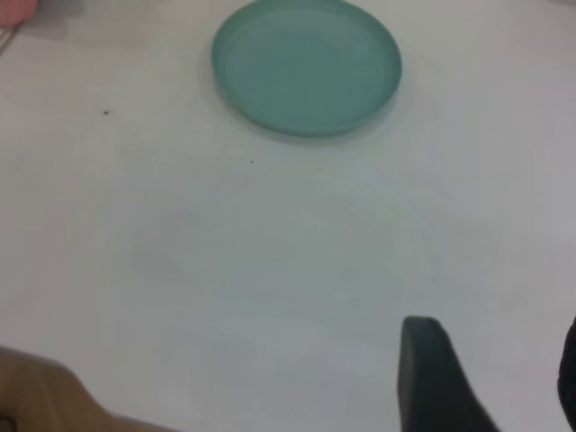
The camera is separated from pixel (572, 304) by 0.477 m.
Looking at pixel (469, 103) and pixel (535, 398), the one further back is pixel (469, 103).
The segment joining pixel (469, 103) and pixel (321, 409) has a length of 0.362 m.
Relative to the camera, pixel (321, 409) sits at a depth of 0.423 m.
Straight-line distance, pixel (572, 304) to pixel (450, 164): 0.170 m.
